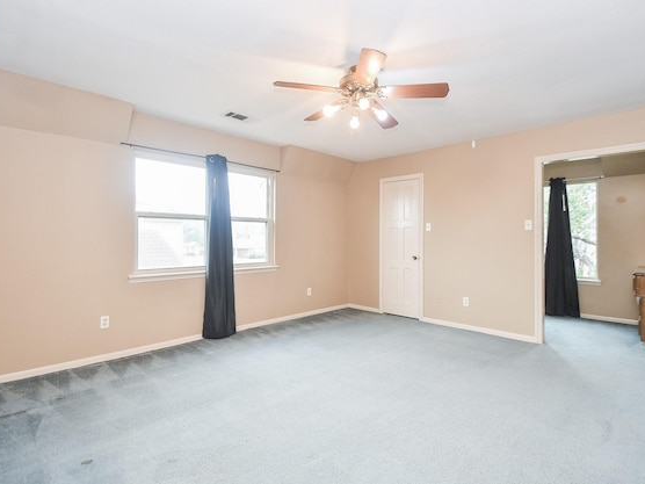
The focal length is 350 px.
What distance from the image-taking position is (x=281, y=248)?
514 cm

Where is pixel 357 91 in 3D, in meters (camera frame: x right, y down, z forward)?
(0.25, -1.08, 2.49)

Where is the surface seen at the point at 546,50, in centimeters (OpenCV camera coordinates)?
(154, -131, 239)

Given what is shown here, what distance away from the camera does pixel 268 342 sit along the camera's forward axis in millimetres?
4098

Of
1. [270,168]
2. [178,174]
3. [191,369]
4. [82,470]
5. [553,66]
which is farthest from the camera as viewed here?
[270,168]

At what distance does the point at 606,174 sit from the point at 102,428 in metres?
6.72

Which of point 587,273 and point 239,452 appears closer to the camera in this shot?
point 239,452

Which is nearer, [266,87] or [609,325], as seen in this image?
[266,87]

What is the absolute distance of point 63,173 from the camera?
128 inches

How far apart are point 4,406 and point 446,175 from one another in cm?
516

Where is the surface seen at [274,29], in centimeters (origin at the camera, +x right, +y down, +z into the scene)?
(-30, -133, 218)

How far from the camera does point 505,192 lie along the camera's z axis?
438 cm

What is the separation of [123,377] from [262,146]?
3.18 metres

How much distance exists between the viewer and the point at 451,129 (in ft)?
13.6

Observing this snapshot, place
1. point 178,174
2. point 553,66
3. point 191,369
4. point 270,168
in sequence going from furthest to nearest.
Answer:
point 270,168 > point 178,174 > point 191,369 > point 553,66

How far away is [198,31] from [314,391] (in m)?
2.70

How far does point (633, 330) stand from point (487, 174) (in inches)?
115

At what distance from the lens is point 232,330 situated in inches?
172

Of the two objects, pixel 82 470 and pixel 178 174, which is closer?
pixel 82 470

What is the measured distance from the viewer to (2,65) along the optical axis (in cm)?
266

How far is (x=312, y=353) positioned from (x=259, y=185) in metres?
2.48

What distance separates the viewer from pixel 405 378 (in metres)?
3.07

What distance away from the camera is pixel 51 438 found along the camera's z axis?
7.04 ft
